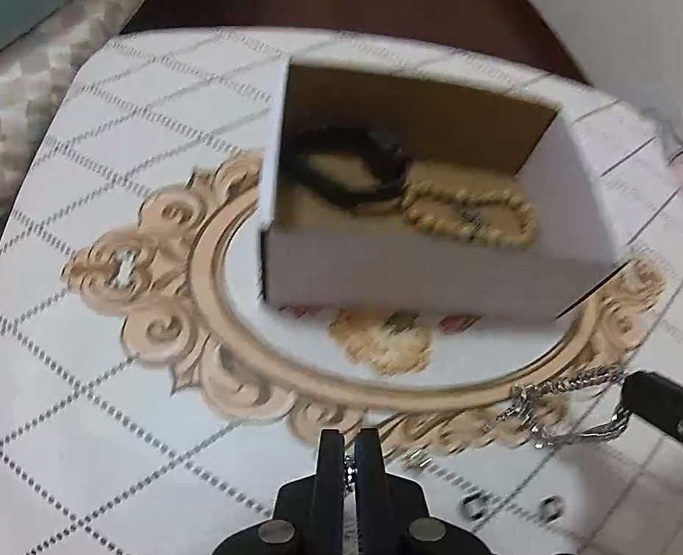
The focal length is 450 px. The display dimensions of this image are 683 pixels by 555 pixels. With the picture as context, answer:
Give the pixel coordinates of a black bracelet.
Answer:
[347,165]

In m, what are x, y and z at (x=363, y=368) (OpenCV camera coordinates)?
(0.011, 0.046, 0.225)

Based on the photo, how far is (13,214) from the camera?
0.782 feet

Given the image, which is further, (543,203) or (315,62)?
(543,203)

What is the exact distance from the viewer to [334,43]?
0.359 m

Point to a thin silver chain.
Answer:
(350,473)

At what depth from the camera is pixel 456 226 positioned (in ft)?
0.887

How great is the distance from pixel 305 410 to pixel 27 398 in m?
0.149

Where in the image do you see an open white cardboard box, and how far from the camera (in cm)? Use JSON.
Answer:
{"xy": [414, 273], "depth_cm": 20.7}

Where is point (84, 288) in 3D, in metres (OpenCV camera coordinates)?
(-0.143, 0.003, 0.223)

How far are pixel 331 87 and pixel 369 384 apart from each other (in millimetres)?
167

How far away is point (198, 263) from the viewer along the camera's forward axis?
0.788 ft

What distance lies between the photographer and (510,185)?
0.987ft

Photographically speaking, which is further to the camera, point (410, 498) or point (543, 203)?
point (543, 203)

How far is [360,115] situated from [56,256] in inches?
7.91

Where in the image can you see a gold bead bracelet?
(470, 210)

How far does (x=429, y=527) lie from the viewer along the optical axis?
7.4 cm

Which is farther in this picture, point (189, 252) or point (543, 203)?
point (543, 203)

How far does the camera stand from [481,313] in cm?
24.7

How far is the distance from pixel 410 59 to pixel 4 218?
360mm

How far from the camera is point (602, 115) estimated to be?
0.384 m
